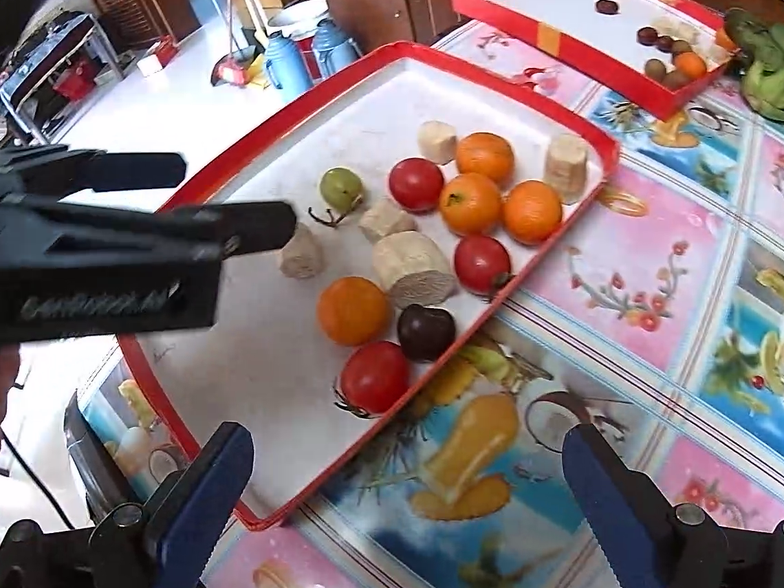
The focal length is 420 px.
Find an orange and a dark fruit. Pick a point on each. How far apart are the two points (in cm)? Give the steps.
Orange: pixel (353, 310), depth ≈ 20.2 cm
Dark fruit: pixel (426, 331), depth ≈ 19.8 cm
Offset in the image plane ≈ 3.6 cm
Depth offset = 20.2 − 19.8 = 0.4 cm
Distance = √(offset in the image plane² + depth offset²) = √(3.6² + 0.4²) = 3.6 cm
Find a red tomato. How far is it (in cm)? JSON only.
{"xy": [415, 183], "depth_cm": 23.2}
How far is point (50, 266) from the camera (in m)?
0.062
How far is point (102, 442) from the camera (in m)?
0.217
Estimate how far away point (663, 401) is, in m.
0.183
